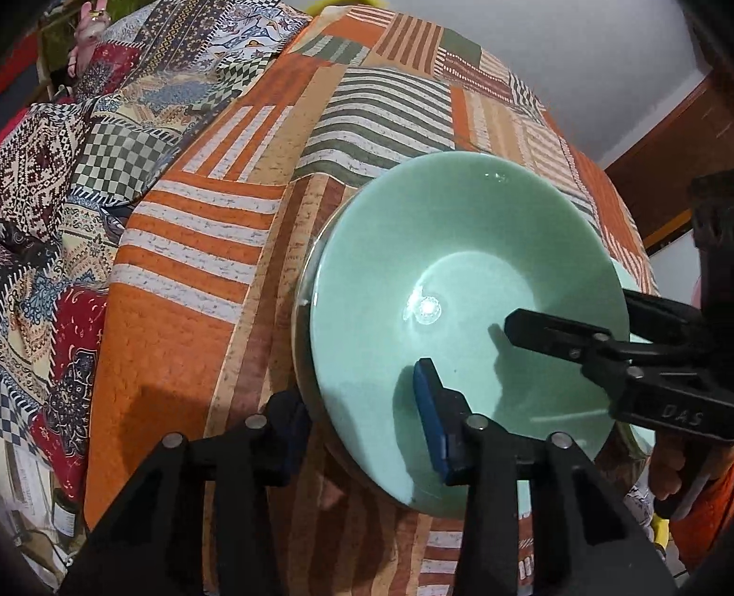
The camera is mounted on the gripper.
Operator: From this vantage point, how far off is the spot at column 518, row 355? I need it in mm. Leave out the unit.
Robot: 136
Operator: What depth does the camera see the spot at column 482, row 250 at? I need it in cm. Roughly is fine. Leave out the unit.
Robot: 14
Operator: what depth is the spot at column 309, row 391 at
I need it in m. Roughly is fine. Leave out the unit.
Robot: 0.09
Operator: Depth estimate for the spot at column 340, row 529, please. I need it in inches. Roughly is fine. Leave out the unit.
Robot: 4
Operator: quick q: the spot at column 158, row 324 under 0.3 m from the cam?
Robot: yes
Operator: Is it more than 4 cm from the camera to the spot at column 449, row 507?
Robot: yes
